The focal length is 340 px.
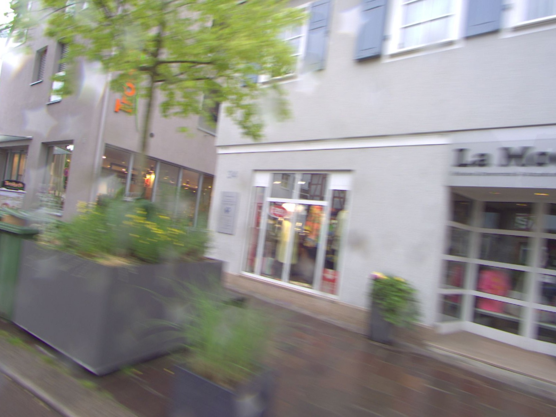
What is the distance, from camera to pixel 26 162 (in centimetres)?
1446

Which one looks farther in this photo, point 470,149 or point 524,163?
point 470,149

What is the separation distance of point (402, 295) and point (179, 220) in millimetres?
2997

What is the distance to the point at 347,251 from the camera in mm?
5801

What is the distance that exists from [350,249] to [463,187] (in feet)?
6.15

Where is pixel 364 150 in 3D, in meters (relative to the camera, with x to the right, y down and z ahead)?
(1.44, -0.92, 5.83)

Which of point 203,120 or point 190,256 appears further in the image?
point 203,120

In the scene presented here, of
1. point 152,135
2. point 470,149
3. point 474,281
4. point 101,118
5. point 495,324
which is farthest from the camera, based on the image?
point 152,135

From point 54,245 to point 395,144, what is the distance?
484cm

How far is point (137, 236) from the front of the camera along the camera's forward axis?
3054 mm

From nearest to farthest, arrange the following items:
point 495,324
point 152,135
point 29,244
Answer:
point 29,244 → point 495,324 → point 152,135

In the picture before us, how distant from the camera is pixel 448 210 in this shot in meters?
5.09

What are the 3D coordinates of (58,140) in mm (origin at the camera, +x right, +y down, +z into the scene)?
(-7542, -2233, 11464)

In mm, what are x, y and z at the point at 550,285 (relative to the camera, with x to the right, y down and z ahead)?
(4299, 1171, 5593)

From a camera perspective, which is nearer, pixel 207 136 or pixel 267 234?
pixel 267 234

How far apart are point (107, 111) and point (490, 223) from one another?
527 inches

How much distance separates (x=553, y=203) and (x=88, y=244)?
6.27 m

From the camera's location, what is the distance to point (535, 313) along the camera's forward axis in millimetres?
5206

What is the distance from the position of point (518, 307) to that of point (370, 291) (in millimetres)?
2383

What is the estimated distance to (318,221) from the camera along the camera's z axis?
22.1ft

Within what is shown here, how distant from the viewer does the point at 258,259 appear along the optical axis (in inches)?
276

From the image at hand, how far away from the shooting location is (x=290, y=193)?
9960 mm

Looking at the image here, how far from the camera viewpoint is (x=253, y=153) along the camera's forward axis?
7.41 metres
